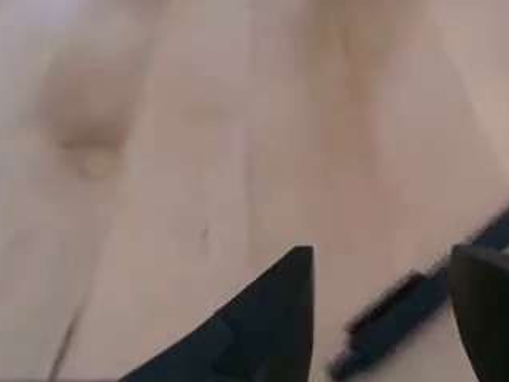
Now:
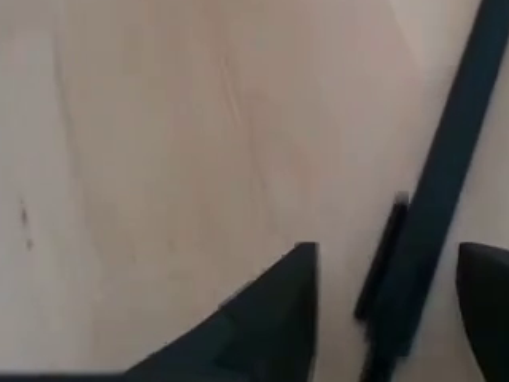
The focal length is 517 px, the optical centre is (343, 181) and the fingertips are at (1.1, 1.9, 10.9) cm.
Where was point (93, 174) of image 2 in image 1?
[263, 218]
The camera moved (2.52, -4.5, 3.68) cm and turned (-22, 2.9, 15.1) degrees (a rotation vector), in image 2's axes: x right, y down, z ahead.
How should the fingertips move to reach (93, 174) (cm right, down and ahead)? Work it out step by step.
In image 1: (263, 218)
Lens distortion: small
Corrected for the turn = (263, 218) rotated by (22, -2.9, -15.1) degrees = (218, 41)
Shift in y = 41 - 174 = -133 px
Pixels from centre = 41 - 181 = -140 px
Depth = (focal length · move down - pixels from centre · move ahead) / shift = (517 · (-4.5) - (-140) · 3.68) / (-133) = (-2326.5 - (-515.2)) / (-133) = -1811.3 / (-133) = 13.6 cm
Right of the camera = (x - centre x) · depth / focal length = (93 - 343) · 13.6 / 517 = -6.6 cm
Down from the camera = (y - centre y) · depth / focal length = (174 - 181) · 13.6 / 517 = -0.2 cm
From the fingertips = (right, down, depth) - fingertips = (-6.6, -0.2, 13.6) - (1.1, 1.9, 10.9) = (-7.7, -2.1, 2.7) cm
Is that point where the fingertips would close? no
